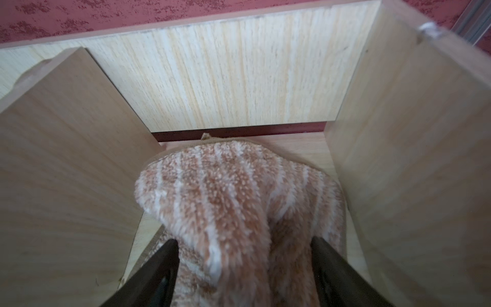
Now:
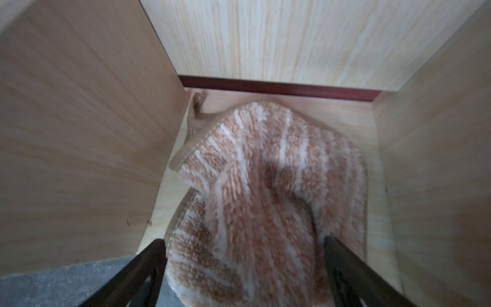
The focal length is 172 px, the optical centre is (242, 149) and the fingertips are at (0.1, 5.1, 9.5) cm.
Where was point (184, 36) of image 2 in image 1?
[152, 102]
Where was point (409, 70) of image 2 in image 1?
[335, 104]
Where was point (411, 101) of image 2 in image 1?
[344, 126]
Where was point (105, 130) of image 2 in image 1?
[75, 189]
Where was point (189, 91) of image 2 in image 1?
[163, 145]
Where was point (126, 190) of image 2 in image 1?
[95, 246]
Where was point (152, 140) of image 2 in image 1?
[124, 193]
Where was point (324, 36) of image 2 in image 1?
[260, 88]
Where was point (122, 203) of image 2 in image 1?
[90, 260]
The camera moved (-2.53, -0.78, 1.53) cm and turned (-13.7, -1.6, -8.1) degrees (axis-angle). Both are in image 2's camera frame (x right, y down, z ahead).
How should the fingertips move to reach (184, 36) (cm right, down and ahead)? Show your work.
In image 1: (152, 102)
Lens distortion: small
Without the rotation = (152, 102) rotated by (13.7, 1.6, 8.1) degrees = (160, 41)
Disparity in x = 160 - 184 = -24 px
Pixels from centre = 160 - 242 = -82 px
Depth = (focal length * move right - pixels from centre * move ahead) / disparity = (172 * (-2.53) - (-82) * 1.53) / (-24) = (-435.16 - (-125.46)) / (-24) = -309.7 / (-24) = 12.9 cm
Right of the camera ≈ -4.3 cm
Down from the camera ≈ -7.9 cm
Offset = (right, down, depth) - fingertips = (-4.3, -7.9, 12.9) - (0.1, 5.1, 9.5) = (-4.4, -13.0, 3.4) cm
Would the fingertips close on that exact spot? no
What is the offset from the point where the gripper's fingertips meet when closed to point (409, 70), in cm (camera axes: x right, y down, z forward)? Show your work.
In image 1: (335, 104)
Lens distortion: small
Without the rotation = (335, 104) rotated by (13.7, 1.6, 8.1) degrees = (359, 71)
Disparity in x = 359 - 409 = -50 px
Pixels from centre = 359 - 242 = 117 px
Depth = (focal length * move right - pixels from centre * move ahead) / disparity = (172 * (-2.53) - 117 * 1.53) / (-50) = (-435.16 - 179.01) / (-50) = -614.17 / (-50) = 12.3 cm
Right of the camera ≈ 11.9 cm
Down from the camera ≈ -5.3 cm
Offset = (right, down, depth) - fingertips = (11.9, -5.3, 12.3) - (0.1, 5.1, 9.5) = (11.8, -10.4, 2.8) cm
Would the fingertips close on that exact spot? no
